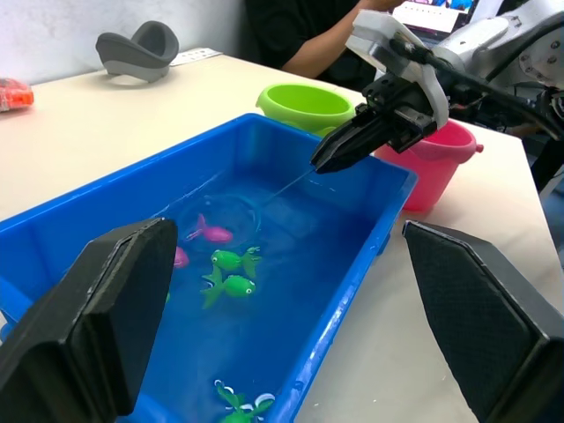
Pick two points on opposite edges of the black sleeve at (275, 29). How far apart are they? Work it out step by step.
Real span ~ 13.4 cm
Opposite edges: (256, 36), (303, 20)
Span in the image = sqrt((303 - 256)**2 + (36 - 20)**2) = 50 px
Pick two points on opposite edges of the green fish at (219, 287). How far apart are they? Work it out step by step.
Real span ~ 3.6 cm
Opposite edges: (203, 293), (247, 279)
Span in the image = sqrt((247 - 203)**2 + (293 - 279)**2) = 46 px
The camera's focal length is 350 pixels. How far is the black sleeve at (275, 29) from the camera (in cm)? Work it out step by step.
Depth = focal length * real span / span in the image = 350 * 13.4 / 50 = 93.8 cm
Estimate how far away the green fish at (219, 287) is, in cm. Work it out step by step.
Depth = focal length * real span / span in the image = 350 * 3.6 / 46 = 27.4 cm
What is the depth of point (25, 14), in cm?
58.2
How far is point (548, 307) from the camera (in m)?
0.060
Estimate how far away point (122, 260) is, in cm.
6.7
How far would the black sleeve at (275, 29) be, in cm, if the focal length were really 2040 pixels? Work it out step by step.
Depth = focal length * real span / span in the image = 2040 * 13.4 / 50 = 546.7 cm
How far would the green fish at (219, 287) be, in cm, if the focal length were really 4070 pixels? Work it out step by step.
Depth = focal length * real span / span in the image = 4070 * 3.6 / 46 = 318.5 cm
